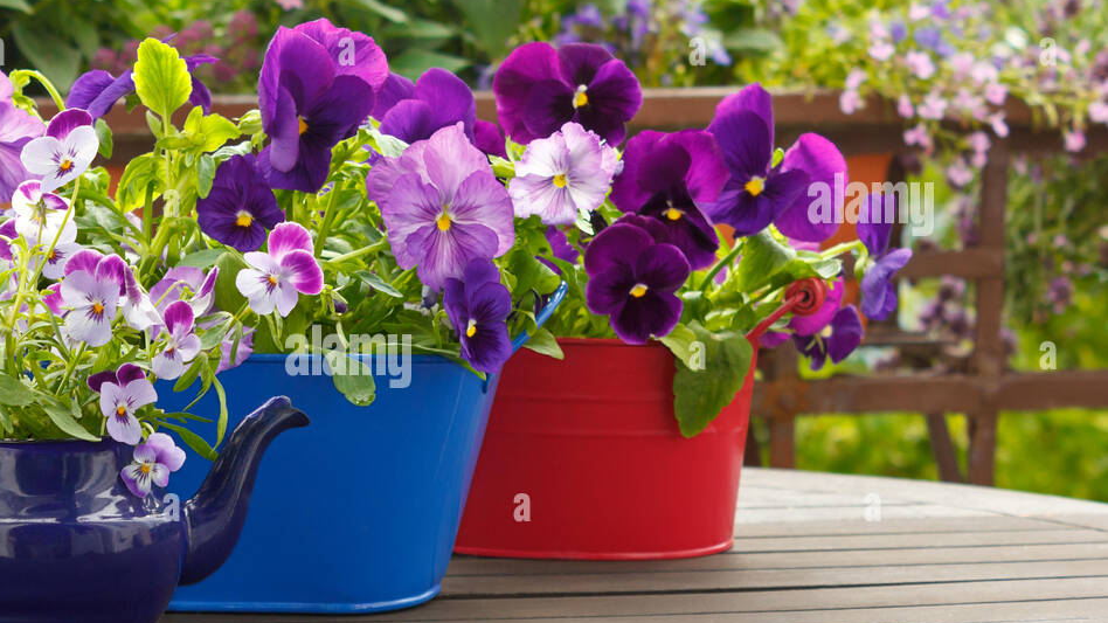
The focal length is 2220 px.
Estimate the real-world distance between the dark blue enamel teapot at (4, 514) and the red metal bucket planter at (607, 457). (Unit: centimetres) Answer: 30.0
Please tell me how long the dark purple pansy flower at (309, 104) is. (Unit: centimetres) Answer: 5.9
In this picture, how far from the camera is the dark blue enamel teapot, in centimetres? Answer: 72.4
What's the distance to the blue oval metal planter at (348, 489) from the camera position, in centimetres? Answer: 82.5
